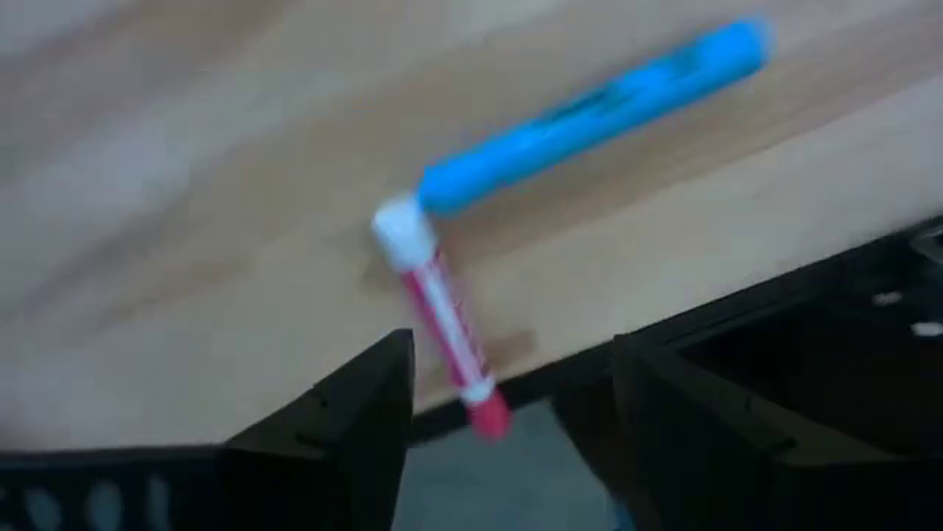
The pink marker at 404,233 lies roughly 7.6 cm from the fingertips.
